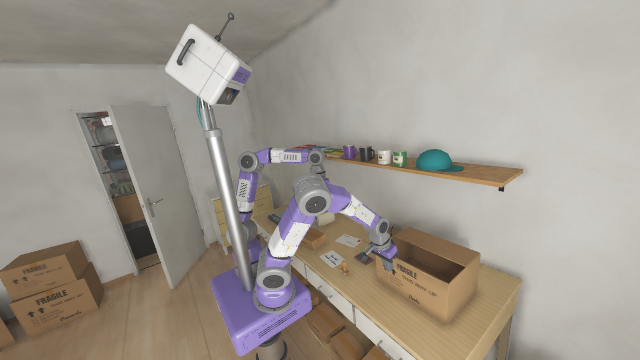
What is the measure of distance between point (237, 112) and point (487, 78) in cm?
305.9

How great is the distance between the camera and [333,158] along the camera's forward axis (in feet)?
5.610

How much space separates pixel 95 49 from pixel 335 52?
6.956 feet

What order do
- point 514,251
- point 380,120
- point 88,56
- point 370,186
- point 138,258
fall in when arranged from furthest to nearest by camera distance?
point 138,258, point 88,56, point 370,186, point 380,120, point 514,251

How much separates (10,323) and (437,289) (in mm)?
4070

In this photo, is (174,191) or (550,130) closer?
(550,130)

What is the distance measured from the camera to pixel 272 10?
1.689m

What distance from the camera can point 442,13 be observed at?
1.120m

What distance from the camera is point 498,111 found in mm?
1040

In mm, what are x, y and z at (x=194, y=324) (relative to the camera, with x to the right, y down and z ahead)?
(-1151, 1325, 2135)

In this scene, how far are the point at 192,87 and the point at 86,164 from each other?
287.2cm

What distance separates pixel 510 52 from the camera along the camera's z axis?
3.142ft

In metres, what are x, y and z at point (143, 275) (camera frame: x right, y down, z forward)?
(-2.237, 1.210, 2.949)

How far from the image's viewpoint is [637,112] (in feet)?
2.452

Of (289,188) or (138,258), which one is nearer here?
(289,188)

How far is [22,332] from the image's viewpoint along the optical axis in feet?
7.446

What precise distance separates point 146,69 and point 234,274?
2873 millimetres

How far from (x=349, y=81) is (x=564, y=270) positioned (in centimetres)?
156.2

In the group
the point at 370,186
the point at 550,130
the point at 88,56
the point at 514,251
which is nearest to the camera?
the point at 550,130

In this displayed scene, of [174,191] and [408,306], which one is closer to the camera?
[408,306]

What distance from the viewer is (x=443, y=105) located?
4.012 feet

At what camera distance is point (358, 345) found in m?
1.533

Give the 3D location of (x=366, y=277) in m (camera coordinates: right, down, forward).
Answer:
(0.250, 0.523, 1.250)
